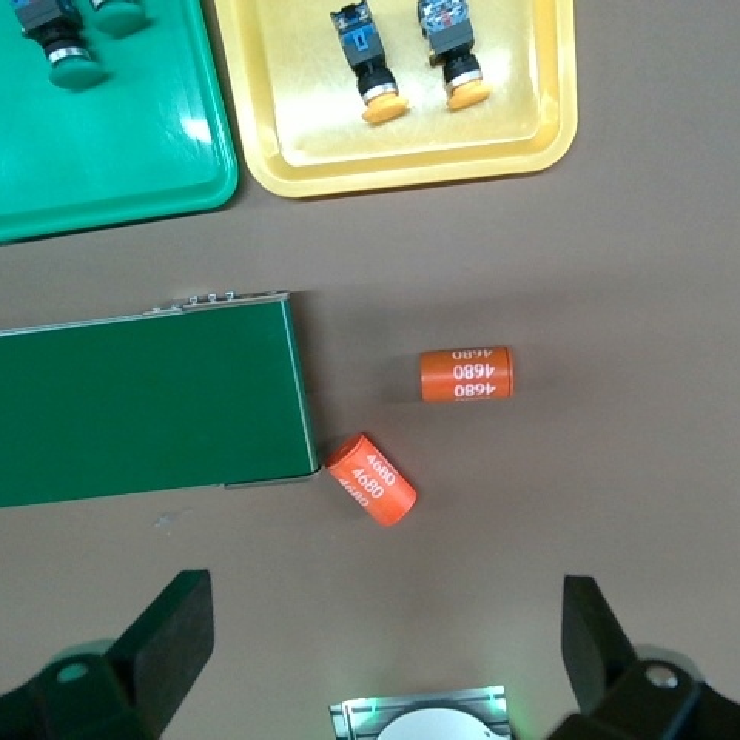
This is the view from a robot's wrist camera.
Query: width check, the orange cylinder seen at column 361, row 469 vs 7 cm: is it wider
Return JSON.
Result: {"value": false}
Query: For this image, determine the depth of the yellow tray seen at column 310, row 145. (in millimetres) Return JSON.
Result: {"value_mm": 495}
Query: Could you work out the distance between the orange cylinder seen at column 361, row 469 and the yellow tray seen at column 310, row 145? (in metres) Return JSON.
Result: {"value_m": 0.283}
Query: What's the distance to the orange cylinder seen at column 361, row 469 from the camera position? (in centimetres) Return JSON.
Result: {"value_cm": 54.1}
